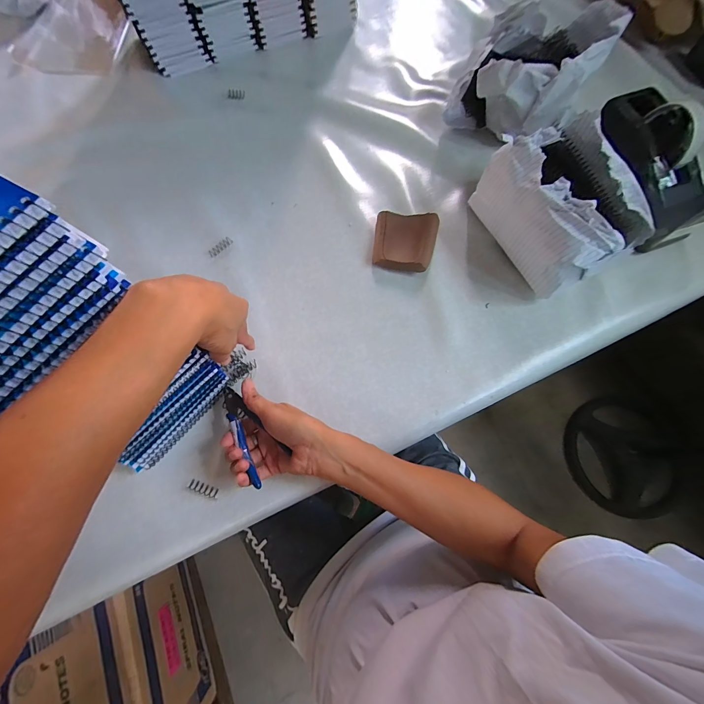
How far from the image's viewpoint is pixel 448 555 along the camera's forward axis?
0.355 m

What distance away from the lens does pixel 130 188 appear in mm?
504

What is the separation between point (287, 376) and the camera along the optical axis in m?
0.403

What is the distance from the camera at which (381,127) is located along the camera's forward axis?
537 mm

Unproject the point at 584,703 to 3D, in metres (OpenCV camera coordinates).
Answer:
(0.120, 0.181, 0.160)

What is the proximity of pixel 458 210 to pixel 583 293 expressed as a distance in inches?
8.45

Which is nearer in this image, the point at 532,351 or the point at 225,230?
the point at 532,351

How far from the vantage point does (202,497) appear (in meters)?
0.357

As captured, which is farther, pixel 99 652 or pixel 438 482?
pixel 99 652

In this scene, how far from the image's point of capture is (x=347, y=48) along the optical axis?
62.2 centimetres

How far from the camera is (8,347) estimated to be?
163 mm

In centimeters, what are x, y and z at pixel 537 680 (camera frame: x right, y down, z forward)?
(10.8, 19.1, 18.1)

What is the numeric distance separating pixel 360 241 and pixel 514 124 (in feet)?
1.015

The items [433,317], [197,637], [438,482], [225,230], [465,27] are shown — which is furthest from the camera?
[197,637]

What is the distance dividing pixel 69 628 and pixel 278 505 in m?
0.555

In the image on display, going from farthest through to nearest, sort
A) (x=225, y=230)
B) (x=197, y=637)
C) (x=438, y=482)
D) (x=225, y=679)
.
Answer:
(x=225, y=679) → (x=197, y=637) → (x=225, y=230) → (x=438, y=482)

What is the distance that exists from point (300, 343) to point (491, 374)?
25.3cm

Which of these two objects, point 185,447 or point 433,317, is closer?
point 185,447

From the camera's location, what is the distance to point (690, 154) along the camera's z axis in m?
0.397

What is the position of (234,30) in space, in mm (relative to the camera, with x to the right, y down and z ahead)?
(-213, -581, 564)

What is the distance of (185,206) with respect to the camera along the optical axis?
0.494m

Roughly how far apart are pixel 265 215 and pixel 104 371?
0.389 m

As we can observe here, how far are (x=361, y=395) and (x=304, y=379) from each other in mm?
76
